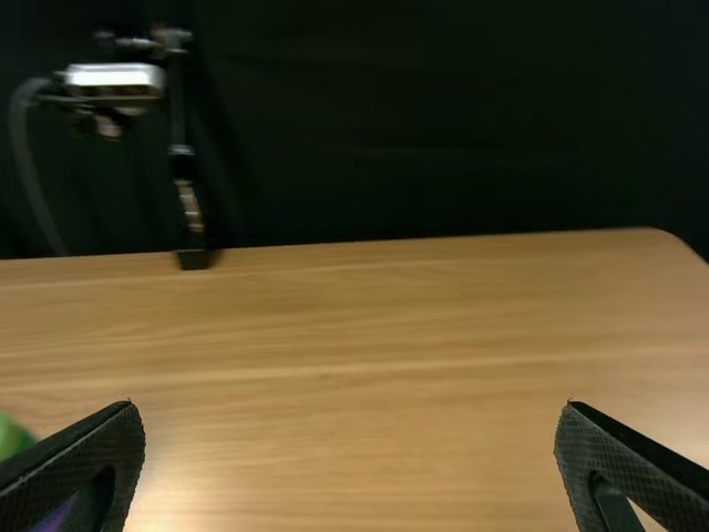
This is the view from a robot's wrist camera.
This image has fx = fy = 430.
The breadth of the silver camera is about 33 mm.
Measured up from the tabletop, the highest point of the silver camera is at 272 mm.
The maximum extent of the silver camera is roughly 94 mm.
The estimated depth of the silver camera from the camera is 424 mm.
